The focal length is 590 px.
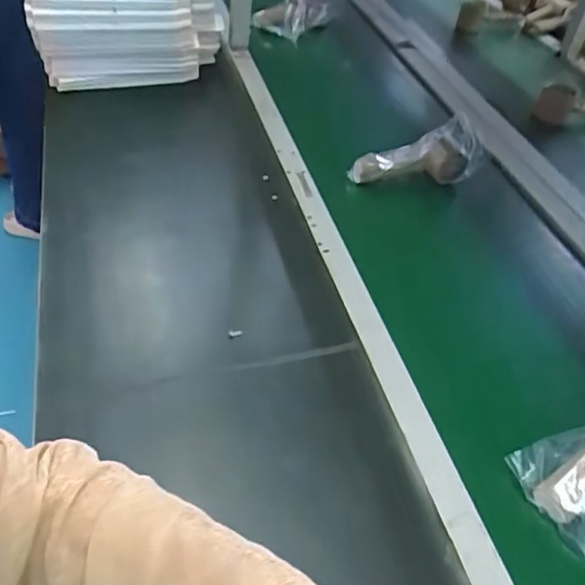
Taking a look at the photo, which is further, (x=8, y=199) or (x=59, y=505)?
(x=8, y=199)

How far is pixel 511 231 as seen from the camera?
884 millimetres

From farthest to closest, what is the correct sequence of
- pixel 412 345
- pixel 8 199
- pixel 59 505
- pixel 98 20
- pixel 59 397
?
pixel 8 199, pixel 412 345, pixel 98 20, pixel 59 397, pixel 59 505

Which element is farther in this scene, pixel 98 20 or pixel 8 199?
pixel 8 199

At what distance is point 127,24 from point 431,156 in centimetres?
43.9

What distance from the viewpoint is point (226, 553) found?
0.280 metres

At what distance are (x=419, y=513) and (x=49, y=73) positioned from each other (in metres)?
0.768

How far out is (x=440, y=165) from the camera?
0.791 m

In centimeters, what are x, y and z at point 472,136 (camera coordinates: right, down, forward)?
(24.1, -20.8, 79.1)

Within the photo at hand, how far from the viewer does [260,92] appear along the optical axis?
91.2 centimetres

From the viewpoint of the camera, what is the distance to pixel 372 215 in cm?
84.6

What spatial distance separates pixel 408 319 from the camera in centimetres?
95.5

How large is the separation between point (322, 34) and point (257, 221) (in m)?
0.564

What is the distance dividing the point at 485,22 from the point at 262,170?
763 mm

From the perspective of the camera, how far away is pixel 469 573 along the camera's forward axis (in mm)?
440

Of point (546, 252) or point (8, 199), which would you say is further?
point (8, 199)

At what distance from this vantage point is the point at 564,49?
47.18 inches

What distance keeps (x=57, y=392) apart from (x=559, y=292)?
0.749 metres

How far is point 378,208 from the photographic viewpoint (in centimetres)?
83.9

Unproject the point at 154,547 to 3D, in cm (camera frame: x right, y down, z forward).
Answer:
(-6.8, 12.5, 29.1)

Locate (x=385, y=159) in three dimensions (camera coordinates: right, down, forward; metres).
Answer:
(0.120, -0.170, 0.759)

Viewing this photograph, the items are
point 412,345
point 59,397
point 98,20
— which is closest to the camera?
point 59,397

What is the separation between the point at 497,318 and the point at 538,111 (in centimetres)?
35.9
